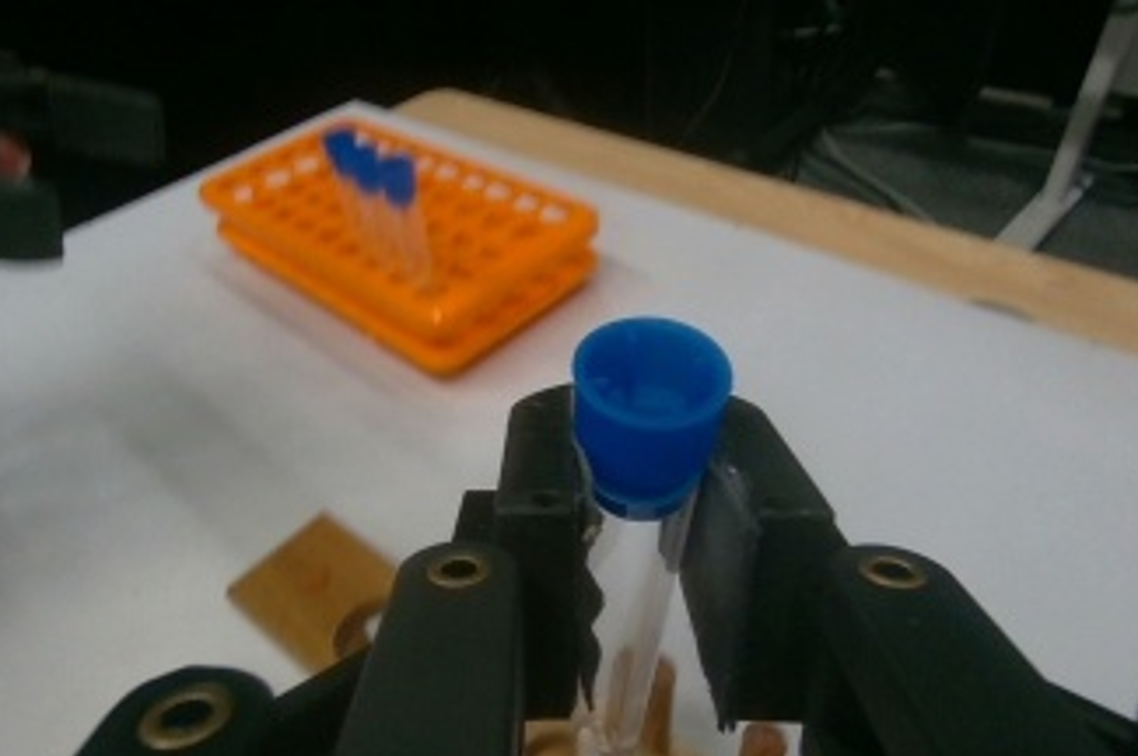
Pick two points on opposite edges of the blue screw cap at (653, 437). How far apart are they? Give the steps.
True span ~ 2.2 cm
Endpoints: (653, 320), (653, 516)
Span in the image = 516 - 320 = 196 px
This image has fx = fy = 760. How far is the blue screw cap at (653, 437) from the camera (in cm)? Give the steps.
Depth = focal length * true span / span in the image = 760 * 2.2 / 196 = 8.5 cm
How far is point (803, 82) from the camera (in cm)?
175.4
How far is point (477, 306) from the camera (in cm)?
36.8
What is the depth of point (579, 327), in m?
0.412
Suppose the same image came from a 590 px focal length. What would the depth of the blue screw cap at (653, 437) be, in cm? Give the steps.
Depth = focal length * true span / span in the image = 590 * 2.2 / 196 = 6.6 cm
